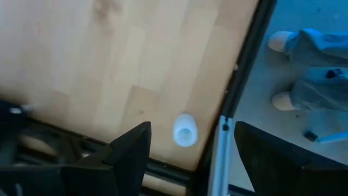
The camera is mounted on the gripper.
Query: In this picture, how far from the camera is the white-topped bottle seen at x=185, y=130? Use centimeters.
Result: 23.1 cm.
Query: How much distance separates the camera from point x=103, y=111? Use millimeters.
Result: 296 mm.
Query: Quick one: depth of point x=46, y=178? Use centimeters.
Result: 3.5 cm.
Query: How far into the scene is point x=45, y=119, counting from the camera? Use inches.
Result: 11.9 in.
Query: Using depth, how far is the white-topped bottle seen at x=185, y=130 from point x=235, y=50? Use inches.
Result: 5.9 in.
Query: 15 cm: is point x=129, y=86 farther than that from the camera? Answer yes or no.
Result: Yes.
